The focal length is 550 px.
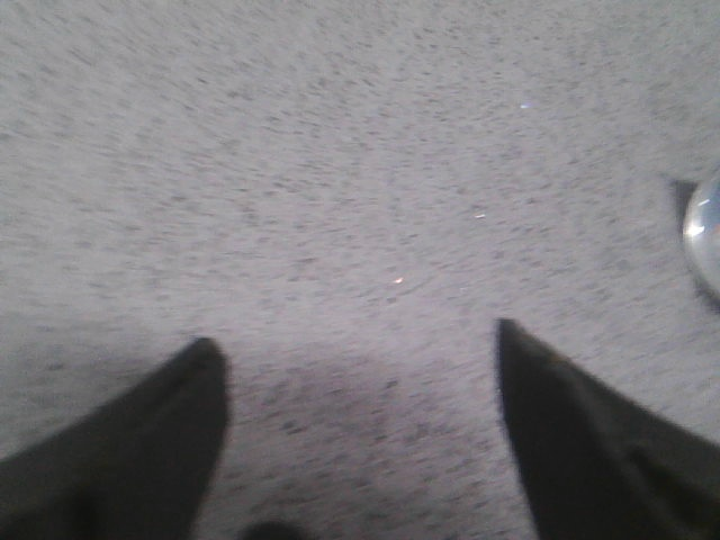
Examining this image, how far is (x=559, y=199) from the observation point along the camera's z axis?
0.276 m

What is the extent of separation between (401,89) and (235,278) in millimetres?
136

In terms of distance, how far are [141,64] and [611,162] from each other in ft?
0.790

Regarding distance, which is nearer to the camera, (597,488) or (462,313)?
(597,488)

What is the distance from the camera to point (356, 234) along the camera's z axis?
23.6 cm

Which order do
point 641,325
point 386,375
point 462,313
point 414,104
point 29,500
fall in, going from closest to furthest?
point 29,500
point 386,375
point 462,313
point 641,325
point 414,104

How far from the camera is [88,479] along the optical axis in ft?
0.217

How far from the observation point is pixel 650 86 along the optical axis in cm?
34.0

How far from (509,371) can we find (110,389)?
0.135 meters

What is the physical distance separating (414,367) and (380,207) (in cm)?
7.3

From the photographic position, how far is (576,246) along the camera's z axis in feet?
0.867

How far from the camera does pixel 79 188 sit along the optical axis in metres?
0.211

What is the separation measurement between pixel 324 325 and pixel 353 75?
5.33 inches

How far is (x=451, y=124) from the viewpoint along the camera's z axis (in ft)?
0.924

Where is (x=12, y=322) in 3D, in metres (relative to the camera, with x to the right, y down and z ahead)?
(-0.115, 0.025, 0.183)

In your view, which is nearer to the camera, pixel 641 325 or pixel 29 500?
pixel 29 500

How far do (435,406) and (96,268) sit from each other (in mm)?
134

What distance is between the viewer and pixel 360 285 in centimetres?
22.4

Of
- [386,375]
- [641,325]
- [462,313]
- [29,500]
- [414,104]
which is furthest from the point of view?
[414,104]

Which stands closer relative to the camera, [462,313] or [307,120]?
[462,313]

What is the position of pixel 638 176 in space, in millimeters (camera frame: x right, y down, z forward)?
(149, -37, 298)

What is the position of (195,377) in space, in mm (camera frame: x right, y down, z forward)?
(-30, 24, 100)

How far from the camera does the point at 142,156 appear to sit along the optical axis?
22.5 cm
